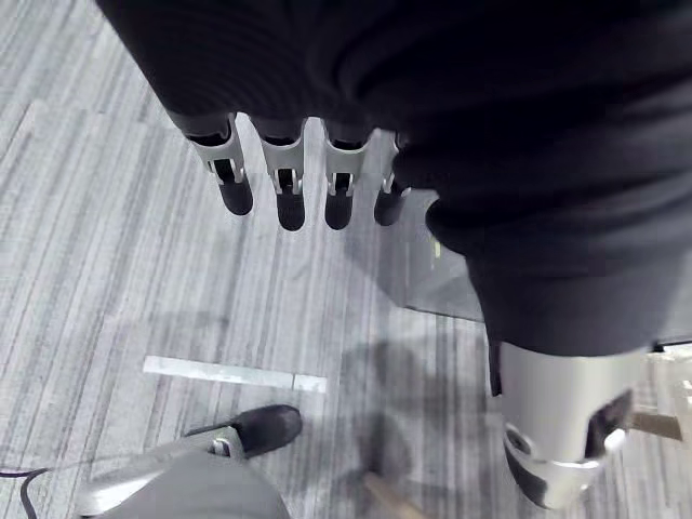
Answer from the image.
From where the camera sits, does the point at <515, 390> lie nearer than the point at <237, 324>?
Yes
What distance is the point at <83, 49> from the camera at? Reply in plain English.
Around 27.3 in.
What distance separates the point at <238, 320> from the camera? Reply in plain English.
Depth: 23.1 in.
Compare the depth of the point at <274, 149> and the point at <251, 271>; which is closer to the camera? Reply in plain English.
the point at <274, 149>
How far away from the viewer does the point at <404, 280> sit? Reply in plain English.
It's 26.2 in away.
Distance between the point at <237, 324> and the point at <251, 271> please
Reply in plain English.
My estimate is 4.0 in.
